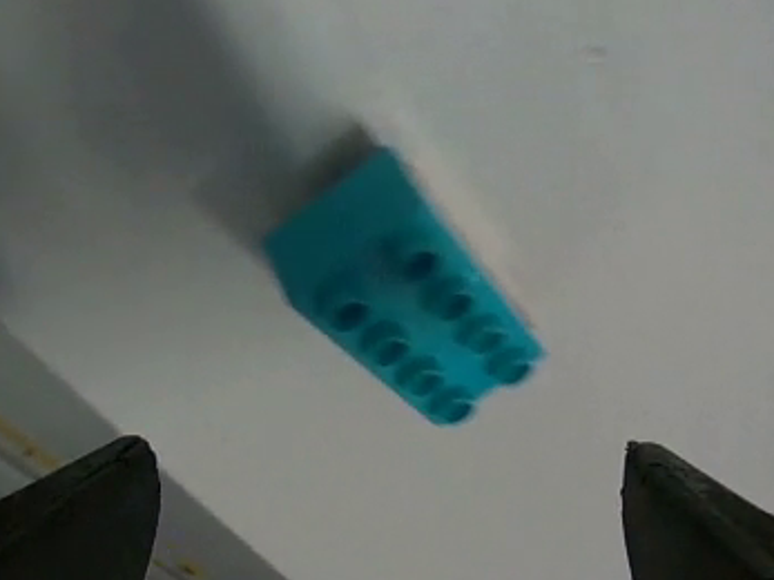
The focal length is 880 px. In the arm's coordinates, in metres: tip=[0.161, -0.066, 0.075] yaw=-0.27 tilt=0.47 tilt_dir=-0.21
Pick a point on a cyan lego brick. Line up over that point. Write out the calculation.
Cyan lego brick: at (369, 262)
Going straight down, the gripper lands at: (313, 331)
Offset right in the image ≈ 0.012 m
Offset up in the image ≈ 0.014 m
Image right, in the arm's axes = (cos(yaw), sin(yaw)) = (cos(-0.27), sin(-0.27)) = (0.964, -0.267)
Image up, in the arm's axes = (-sin(yaw), cos(yaw)) = (0.267, 0.964)
Move = offset right * image right + offset up * image up = 0.012 * (0.964, -0.267) + 0.014 * (0.267, 0.964) = (0.015, 0.010) m
Goal = tip + move = (0.161, -0.066) + (0.015, 0.010) = (0.176, -0.056) m
Distance to move = sqrt(0.015^2 + 0.010^2) = 0.018 m
Lined up already (within 0.02 m)? 0.018 < 0.02, so yes
